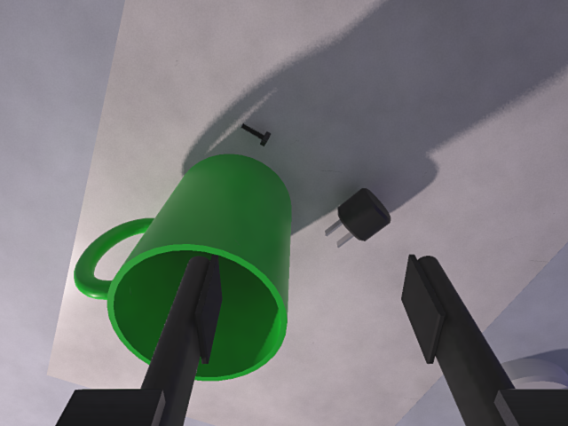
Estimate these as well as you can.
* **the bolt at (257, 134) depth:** 0.246 m
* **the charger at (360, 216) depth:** 0.250 m
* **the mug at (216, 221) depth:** 0.179 m
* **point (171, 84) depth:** 0.240 m
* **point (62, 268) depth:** 0.311 m
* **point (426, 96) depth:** 0.238 m
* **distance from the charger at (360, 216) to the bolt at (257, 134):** 0.085 m
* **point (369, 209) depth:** 0.247 m
